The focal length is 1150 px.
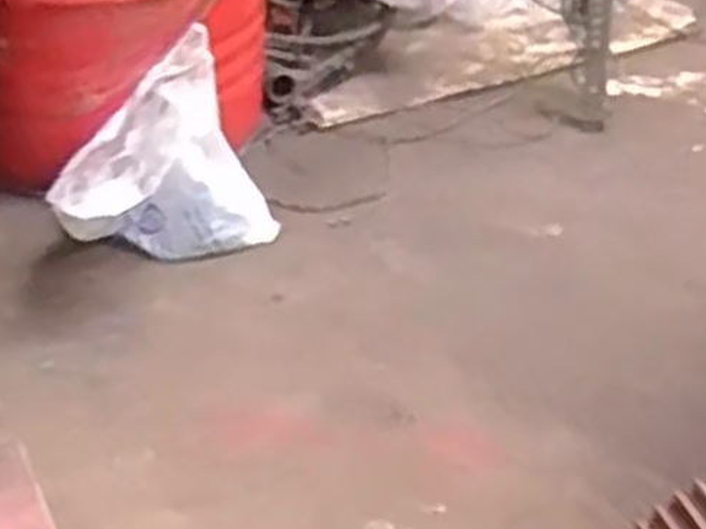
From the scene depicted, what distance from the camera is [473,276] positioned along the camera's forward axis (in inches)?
64.16

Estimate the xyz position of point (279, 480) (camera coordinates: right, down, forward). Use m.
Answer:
(-0.079, 0.232, 1.234)

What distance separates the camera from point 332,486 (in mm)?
1238

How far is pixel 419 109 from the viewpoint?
6.628 feet

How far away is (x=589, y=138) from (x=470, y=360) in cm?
71.2

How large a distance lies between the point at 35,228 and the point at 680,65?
4.371ft

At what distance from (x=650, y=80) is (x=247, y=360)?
115.0 centimetres

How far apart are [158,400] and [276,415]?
13.6cm

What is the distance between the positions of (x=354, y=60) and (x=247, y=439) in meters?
1.013

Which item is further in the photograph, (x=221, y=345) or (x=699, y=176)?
(x=699, y=176)

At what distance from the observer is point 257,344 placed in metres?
1.431

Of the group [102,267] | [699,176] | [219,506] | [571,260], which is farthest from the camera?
[699,176]

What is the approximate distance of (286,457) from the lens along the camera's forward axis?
49.80 inches

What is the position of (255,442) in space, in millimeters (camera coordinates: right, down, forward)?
(-108, 198, 1277)

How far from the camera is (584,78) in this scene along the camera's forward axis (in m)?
2.121

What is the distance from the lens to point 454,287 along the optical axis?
1610mm

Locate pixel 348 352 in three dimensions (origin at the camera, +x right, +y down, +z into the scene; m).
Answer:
(-0.006, 0.110, 1.442)

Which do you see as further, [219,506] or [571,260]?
[571,260]

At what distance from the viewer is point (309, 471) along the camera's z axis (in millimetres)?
1249

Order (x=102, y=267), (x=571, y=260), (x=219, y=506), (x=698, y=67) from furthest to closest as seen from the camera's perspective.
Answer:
(x=698, y=67) > (x=571, y=260) > (x=102, y=267) > (x=219, y=506)

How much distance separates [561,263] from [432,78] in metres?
0.579

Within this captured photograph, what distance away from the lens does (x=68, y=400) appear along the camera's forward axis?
1.298 metres
